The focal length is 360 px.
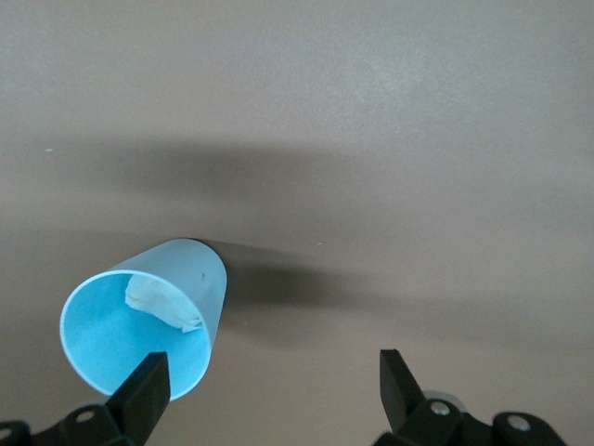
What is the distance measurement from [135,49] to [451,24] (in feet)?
0.614

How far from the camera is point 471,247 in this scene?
0.240 m

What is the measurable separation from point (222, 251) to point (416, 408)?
170mm

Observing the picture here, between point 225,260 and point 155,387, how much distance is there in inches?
4.74

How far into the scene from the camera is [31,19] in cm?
21.4

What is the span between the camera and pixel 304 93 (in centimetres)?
21.8

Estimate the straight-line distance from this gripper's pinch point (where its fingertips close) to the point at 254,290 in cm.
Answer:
9.5

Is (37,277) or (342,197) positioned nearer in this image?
(342,197)

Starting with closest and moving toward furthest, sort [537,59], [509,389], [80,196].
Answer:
[537,59]
[80,196]
[509,389]

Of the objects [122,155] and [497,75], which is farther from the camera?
[122,155]

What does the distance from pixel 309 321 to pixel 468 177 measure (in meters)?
0.145

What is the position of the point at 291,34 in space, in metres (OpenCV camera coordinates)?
(-0.004, -0.111, 0.210)

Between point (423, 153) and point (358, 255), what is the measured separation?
0.255 ft

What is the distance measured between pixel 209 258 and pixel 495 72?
0.684 ft

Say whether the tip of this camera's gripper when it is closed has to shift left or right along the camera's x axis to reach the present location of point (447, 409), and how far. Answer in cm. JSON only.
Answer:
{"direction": "right", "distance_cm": 5.3}

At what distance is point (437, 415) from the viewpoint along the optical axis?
3.95 inches

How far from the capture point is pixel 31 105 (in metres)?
0.227

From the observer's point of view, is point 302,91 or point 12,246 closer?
point 302,91

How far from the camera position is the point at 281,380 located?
0.274 metres

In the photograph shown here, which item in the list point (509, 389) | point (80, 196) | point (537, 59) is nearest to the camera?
point (537, 59)

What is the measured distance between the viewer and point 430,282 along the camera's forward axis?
247mm

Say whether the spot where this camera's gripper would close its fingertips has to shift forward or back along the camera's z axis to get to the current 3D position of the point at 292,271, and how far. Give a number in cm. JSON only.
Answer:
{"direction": "forward", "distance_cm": 8.6}

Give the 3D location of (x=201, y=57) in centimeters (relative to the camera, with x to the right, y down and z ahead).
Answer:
(-5.9, -10.1, 21.5)

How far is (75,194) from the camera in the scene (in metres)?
0.242

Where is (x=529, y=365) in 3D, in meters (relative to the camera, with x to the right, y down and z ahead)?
(0.170, 0.104, 0.262)

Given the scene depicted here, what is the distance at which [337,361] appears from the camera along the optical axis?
0.268 metres

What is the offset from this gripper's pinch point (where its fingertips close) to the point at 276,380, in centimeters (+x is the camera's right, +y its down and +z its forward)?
(-0.7, 6.0, 11.1)
